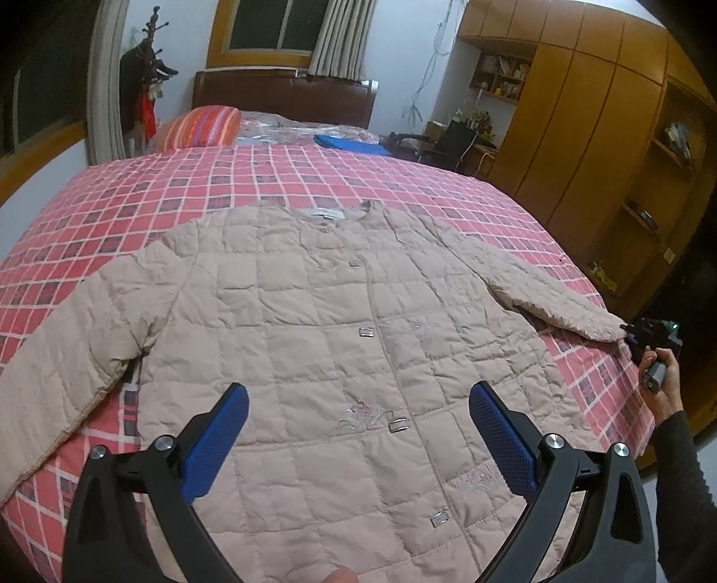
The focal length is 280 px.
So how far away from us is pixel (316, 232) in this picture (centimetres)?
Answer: 39.7 centimetres
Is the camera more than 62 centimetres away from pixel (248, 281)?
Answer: No
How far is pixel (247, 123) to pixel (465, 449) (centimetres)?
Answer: 261.0 centimetres
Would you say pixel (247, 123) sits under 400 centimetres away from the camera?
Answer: Yes
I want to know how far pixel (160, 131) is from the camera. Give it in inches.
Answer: 41.2 inches
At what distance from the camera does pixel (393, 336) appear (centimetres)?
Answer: 29.5 centimetres
